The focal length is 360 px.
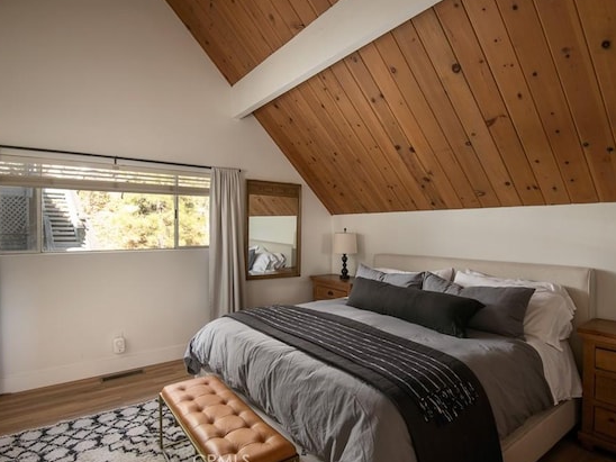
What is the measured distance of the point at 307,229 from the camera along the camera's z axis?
468cm

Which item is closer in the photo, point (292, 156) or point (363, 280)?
point (363, 280)

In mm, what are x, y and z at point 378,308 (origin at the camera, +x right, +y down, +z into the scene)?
(555, 613, 2818)

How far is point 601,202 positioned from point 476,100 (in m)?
1.18

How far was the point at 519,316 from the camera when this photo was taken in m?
2.29

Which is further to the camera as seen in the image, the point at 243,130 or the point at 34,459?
the point at 243,130

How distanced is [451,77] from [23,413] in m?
3.92

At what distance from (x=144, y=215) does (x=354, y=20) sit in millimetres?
2624

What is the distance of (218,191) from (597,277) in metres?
3.42

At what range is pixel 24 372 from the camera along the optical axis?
299 cm

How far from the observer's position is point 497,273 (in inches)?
119

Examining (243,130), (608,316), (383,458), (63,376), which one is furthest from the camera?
(243,130)

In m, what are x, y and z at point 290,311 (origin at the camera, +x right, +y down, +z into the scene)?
(-0.14, 0.64, 2.82)

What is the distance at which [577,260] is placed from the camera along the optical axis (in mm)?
2676

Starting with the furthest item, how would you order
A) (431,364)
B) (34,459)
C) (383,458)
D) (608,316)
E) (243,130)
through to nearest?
1. (243,130)
2. (608,316)
3. (34,459)
4. (431,364)
5. (383,458)

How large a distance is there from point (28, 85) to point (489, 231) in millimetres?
4152

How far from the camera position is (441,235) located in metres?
3.56

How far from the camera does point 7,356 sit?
2929 mm

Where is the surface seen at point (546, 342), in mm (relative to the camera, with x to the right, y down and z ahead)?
(1539, 717, 2298)

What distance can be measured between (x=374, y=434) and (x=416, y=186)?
2573 mm

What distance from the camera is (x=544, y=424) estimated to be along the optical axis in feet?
6.77

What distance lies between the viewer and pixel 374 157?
3534mm

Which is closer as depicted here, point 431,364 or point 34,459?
point 431,364
